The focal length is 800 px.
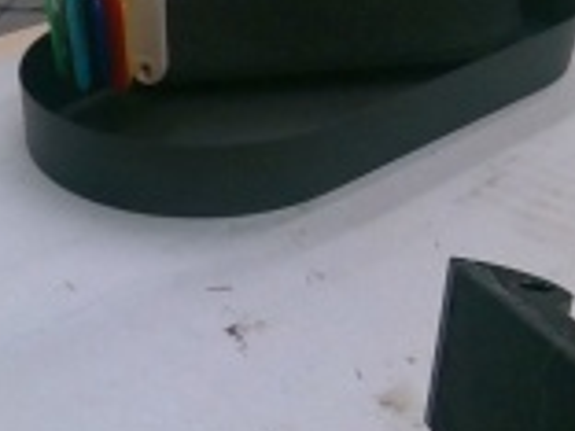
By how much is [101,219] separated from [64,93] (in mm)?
103

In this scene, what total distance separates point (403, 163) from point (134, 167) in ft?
0.37

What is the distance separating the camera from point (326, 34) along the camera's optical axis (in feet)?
1.29

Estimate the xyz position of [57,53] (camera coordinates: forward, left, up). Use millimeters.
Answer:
(358, 104, 74)

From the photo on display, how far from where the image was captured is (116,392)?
21.9 cm

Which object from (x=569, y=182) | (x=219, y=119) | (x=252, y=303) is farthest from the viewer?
(x=219, y=119)

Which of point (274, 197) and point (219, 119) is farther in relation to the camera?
point (219, 119)

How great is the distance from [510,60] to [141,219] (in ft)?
0.58

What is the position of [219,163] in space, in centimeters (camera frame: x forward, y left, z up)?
(28.6, 2.5, 1.8)

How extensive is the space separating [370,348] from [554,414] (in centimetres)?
15.6

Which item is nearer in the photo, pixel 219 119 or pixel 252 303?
pixel 252 303

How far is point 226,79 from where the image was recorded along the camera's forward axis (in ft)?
1.26

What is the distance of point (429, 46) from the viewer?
1.338 feet

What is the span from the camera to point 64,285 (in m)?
0.26

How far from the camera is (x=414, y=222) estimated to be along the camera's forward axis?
30.5cm

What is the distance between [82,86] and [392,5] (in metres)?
0.15

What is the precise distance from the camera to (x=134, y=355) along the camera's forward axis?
23.3 centimetres

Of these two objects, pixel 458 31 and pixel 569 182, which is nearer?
pixel 569 182

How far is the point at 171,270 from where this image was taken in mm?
270

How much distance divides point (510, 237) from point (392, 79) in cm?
13.4

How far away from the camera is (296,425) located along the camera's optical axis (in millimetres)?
216

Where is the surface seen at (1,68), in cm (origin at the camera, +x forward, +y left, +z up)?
(40.9, 14.9, 7.8)

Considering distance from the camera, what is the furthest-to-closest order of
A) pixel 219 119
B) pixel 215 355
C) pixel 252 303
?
pixel 219 119
pixel 252 303
pixel 215 355
